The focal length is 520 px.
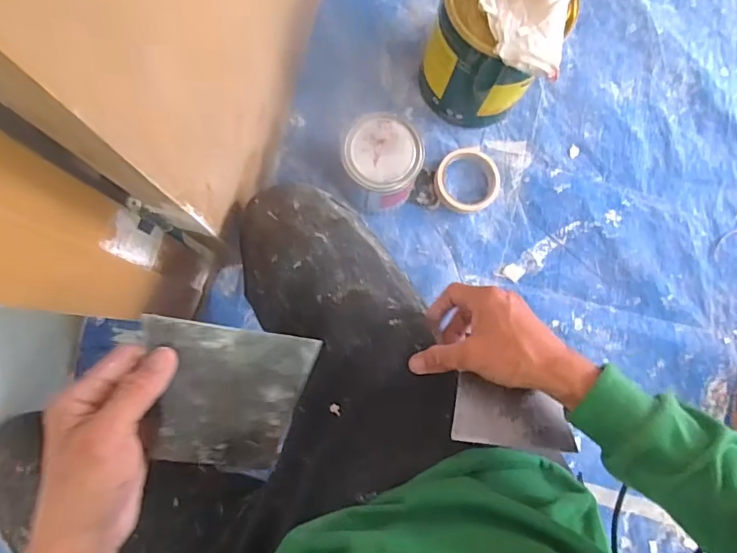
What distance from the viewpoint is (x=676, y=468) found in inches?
13.63

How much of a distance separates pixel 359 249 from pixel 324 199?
0.327 ft

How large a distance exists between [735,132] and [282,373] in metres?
0.835

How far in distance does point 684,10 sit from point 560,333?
0.572 meters

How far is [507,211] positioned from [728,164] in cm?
35.9

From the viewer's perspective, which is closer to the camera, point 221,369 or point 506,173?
point 221,369

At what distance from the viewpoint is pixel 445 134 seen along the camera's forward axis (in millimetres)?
800

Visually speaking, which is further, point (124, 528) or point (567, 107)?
point (567, 107)

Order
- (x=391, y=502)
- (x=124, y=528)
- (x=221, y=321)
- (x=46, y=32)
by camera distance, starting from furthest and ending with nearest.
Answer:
(x=221, y=321), (x=391, y=502), (x=124, y=528), (x=46, y=32)

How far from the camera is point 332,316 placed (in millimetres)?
471

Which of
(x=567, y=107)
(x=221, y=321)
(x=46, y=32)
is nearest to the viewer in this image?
(x=46, y=32)

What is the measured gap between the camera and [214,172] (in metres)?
0.504

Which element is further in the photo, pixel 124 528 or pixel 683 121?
pixel 683 121

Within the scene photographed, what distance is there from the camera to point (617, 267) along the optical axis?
0.776 metres

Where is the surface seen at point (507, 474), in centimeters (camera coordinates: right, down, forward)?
(11.6, 16.6, 43.5)

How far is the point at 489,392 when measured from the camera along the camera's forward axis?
0.435m

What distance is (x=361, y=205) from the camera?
756 mm

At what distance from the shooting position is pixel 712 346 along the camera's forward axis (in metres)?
0.764

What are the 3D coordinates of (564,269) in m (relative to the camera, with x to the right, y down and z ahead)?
(0.293, -0.011, 0.776)

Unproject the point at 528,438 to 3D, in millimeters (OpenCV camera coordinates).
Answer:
(131, 133, 426)

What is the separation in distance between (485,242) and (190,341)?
540 millimetres

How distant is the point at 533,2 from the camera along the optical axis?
0.590m

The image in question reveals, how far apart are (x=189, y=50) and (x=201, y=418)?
10.51 inches
